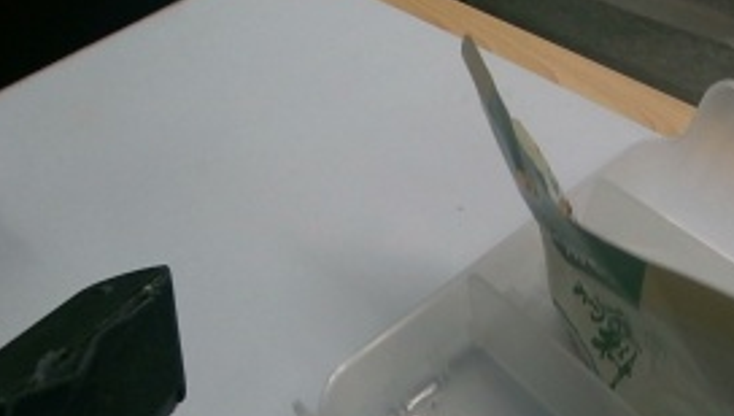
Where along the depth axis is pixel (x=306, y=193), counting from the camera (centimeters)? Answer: About 37.2 centimeters
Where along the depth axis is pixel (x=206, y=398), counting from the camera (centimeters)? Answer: About 29.0 centimeters
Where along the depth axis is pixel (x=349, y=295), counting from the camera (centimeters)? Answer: About 31.8 centimeters
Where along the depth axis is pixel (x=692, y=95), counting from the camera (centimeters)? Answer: About 128.2 centimeters
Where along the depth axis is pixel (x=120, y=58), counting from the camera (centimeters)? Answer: About 50.3 centimeters
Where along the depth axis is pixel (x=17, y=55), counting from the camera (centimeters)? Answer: About 96.2 centimeters
